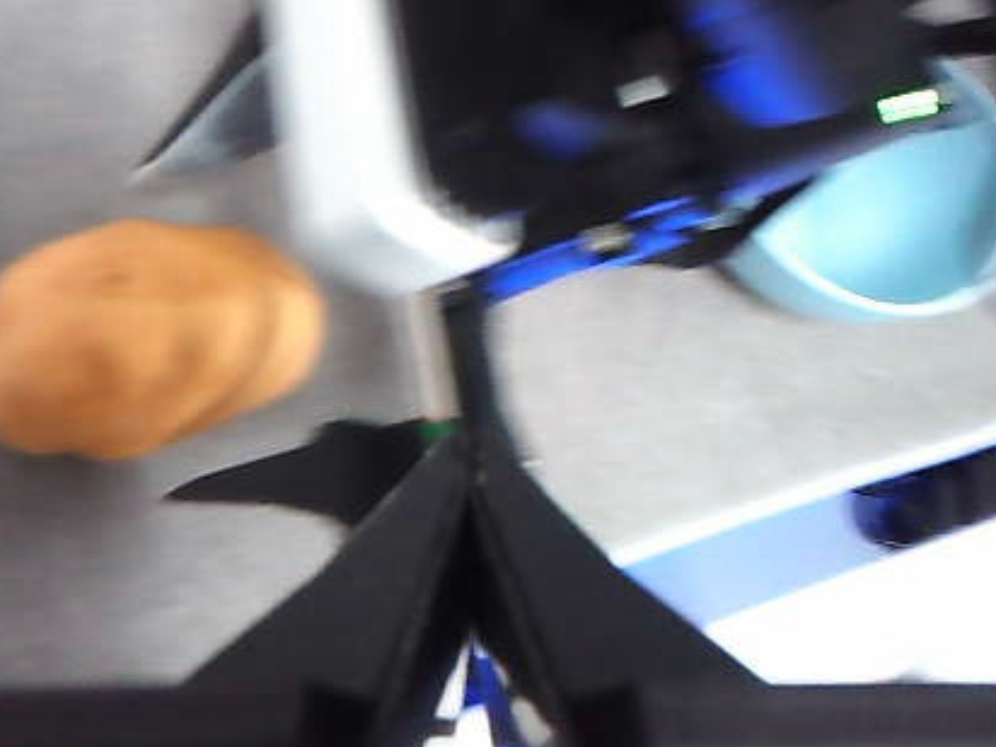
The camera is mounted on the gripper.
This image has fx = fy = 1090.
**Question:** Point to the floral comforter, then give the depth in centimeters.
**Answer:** The camera can't see the floral comforter from here.

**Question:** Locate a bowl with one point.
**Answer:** (898, 226)

